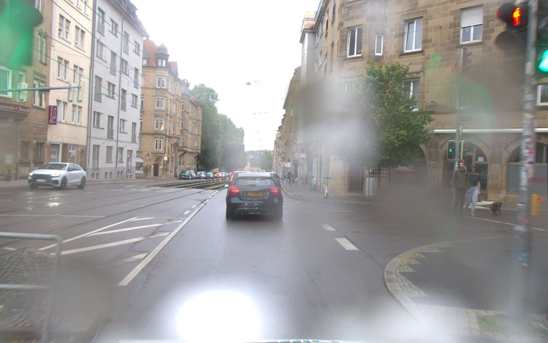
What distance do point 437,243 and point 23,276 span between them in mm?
7113

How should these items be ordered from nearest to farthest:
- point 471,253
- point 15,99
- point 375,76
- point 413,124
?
1. point 471,253
2. point 413,124
3. point 375,76
4. point 15,99

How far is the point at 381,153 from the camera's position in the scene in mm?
22400

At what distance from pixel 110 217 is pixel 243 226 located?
415 cm

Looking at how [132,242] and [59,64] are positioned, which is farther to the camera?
[59,64]

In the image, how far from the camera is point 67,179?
28.8 meters

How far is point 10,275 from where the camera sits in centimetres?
569

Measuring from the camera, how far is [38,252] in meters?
7.37

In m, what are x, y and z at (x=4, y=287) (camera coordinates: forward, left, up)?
(3.90, 2.32, -0.96)

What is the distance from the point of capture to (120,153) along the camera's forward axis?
58.0m

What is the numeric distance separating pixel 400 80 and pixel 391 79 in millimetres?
459

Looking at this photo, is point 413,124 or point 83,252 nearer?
point 83,252

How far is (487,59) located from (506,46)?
2261 cm

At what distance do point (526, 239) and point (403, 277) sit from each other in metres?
2.23

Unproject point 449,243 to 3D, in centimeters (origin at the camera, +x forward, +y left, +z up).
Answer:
(901, -336, -139)

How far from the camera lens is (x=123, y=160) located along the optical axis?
5908 cm

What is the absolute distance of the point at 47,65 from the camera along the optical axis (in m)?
38.1

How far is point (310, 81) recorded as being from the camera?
1896 inches

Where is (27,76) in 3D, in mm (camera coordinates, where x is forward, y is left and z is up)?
(33353, 18172, 6383)

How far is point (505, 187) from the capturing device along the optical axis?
79.3 feet

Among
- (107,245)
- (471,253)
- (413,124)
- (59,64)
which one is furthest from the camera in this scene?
(59,64)

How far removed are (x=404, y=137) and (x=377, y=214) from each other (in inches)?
287

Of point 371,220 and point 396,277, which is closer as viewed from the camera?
point 396,277
